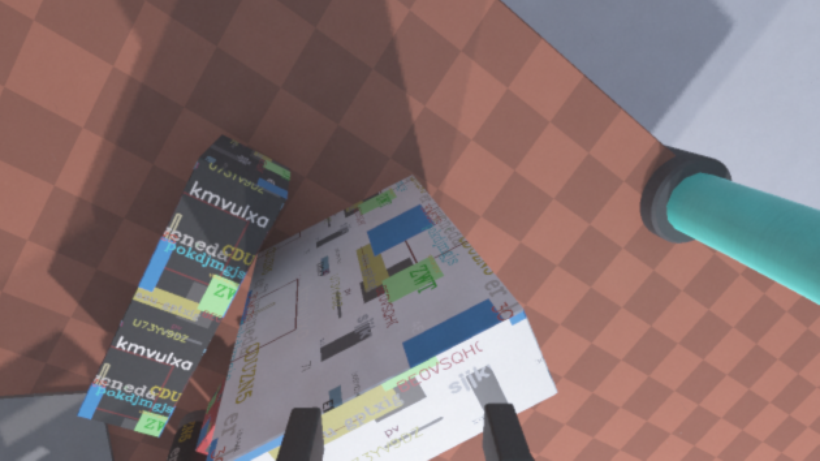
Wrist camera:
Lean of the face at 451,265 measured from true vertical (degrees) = 0
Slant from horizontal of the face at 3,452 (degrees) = 0
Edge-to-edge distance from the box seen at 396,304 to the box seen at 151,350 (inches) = 0.3
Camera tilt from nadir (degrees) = 25
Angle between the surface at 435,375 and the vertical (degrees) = 90
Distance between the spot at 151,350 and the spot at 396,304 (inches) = 7.9
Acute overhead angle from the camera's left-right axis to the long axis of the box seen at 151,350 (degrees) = 58
